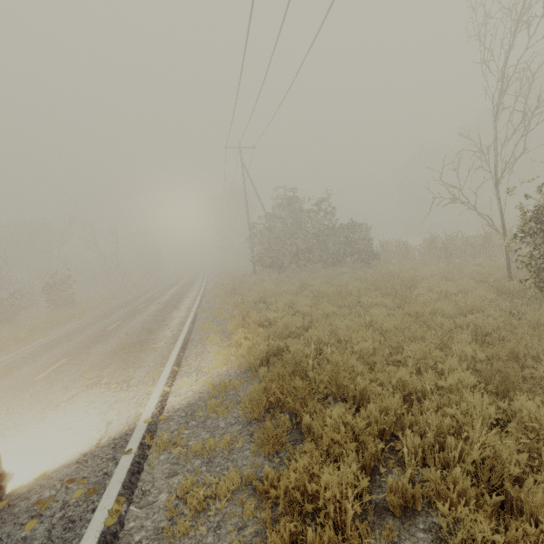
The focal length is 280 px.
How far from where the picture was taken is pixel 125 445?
167 inches

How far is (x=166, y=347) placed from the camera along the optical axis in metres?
8.70

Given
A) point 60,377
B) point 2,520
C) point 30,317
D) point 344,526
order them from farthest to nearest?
point 30,317, point 60,377, point 2,520, point 344,526

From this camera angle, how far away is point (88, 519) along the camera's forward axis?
3.07 meters

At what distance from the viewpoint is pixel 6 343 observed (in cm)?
1466

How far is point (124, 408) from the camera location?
5.36 metres

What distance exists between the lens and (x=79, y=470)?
384 centimetres

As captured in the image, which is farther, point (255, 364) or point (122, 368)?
point (122, 368)

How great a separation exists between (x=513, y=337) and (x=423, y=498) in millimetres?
3817

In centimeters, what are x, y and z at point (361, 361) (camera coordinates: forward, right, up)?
(557, 178, -178)

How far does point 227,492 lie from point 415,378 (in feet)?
11.1

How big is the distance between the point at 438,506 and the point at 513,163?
10.9 m

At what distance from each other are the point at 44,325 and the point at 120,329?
29.2 feet

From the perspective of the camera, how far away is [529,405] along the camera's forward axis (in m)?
3.38

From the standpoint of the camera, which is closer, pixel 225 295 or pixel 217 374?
pixel 217 374

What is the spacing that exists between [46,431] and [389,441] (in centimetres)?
566

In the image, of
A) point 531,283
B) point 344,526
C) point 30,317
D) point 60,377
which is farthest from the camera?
point 30,317

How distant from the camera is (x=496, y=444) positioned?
2913mm

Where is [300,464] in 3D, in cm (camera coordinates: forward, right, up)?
(281, 29, -195)

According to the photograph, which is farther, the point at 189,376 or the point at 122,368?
the point at 122,368

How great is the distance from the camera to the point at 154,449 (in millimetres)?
4164

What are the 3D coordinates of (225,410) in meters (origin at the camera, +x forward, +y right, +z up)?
(5.02, -0.83, -2.50)
